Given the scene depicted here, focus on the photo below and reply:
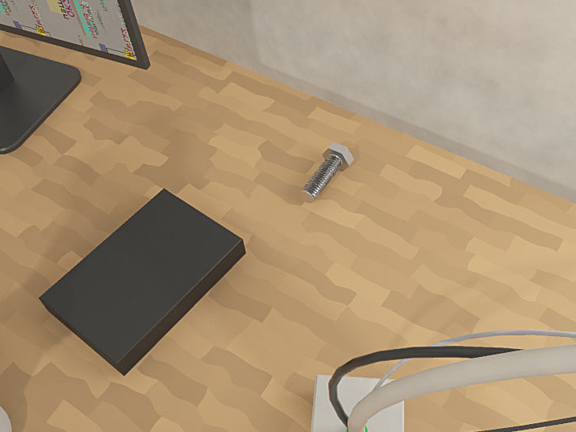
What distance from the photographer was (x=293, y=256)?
2.340 feet

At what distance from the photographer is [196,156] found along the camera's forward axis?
814 mm

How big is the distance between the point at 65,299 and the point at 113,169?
0.197 meters

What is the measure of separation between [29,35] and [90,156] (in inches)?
6.14

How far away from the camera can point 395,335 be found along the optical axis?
64.7 centimetres

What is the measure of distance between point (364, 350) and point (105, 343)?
0.245 metres

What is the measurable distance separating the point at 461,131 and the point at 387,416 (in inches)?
18.08

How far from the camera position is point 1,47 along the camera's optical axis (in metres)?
0.965

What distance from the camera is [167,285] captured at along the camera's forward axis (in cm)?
67.2

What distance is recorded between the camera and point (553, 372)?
315 mm

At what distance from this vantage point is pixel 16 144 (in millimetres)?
843

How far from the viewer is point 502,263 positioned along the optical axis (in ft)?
2.252

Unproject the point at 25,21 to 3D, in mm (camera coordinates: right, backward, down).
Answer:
(-287, -740, -213)

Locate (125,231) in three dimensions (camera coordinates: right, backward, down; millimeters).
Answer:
(-173, -718, 17)

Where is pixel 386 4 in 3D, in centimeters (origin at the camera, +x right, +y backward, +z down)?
(11.9, -81.9, -25.7)

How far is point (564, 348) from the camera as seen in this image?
1.024 ft
